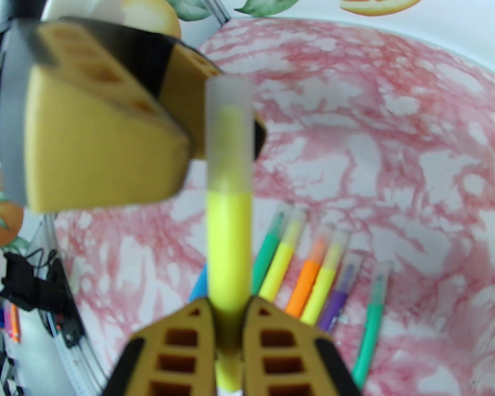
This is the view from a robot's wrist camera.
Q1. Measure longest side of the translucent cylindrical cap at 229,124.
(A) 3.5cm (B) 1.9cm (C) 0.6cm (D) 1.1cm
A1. A

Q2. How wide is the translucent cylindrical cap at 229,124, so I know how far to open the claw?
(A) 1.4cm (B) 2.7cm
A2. A

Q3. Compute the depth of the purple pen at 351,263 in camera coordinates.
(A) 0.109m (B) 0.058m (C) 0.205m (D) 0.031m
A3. C

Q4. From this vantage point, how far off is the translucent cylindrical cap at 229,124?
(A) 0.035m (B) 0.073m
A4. B

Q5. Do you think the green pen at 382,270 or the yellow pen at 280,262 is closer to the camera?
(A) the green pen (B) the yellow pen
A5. A

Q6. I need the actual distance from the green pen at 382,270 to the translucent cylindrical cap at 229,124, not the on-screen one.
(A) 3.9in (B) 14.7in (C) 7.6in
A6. C

